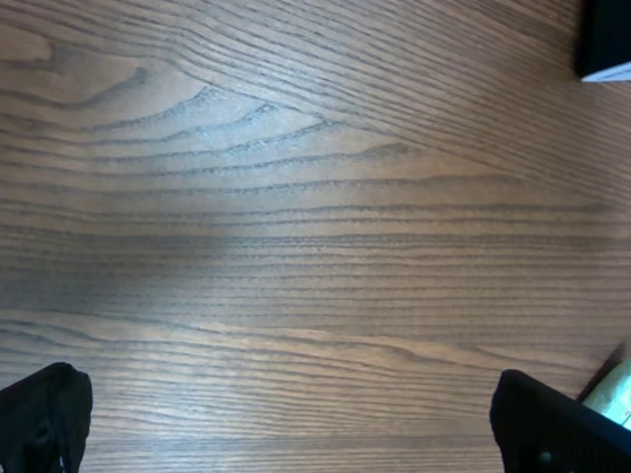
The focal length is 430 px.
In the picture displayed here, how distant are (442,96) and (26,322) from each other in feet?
0.827

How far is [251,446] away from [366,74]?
0.749 feet

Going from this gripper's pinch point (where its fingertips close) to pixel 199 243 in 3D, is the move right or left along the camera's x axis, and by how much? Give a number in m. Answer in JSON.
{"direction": "left", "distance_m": 0.053}

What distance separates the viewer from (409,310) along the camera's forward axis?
0.282 metres

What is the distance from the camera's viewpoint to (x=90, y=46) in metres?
0.179

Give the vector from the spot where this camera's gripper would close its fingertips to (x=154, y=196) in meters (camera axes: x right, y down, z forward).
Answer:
(-0.071, -0.054, 0.109)

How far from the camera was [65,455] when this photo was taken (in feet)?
0.281

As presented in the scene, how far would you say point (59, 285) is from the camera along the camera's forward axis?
19.6 cm

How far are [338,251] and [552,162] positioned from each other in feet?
0.545

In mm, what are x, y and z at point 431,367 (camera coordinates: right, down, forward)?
(80, 91, 302)

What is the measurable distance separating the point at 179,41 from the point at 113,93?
0.127ft

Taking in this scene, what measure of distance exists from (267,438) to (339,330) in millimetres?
81

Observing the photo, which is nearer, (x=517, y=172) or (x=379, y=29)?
(x=379, y=29)

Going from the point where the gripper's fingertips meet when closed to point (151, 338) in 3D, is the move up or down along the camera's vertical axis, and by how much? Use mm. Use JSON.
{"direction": "down", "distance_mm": 20}

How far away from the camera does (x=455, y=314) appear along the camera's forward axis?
0.298 m

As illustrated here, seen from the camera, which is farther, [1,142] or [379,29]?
[379,29]

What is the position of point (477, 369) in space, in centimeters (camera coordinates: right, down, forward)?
(11.8, 9.8, 32.0)

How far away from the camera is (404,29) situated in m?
0.235

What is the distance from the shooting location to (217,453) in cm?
25.2

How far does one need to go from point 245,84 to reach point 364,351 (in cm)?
17.6

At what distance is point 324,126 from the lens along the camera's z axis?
0.754ft

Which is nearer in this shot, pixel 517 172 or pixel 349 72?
pixel 349 72

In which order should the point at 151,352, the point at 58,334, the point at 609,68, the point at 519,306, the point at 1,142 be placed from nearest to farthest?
the point at 1,142 → the point at 58,334 → the point at 151,352 → the point at 609,68 → the point at 519,306

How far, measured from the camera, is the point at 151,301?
0.215 m

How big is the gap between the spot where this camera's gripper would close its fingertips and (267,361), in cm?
16.2

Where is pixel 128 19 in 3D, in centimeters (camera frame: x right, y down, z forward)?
(-8.3, -9.6, 18.2)

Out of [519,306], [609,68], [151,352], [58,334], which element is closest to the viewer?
[58,334]
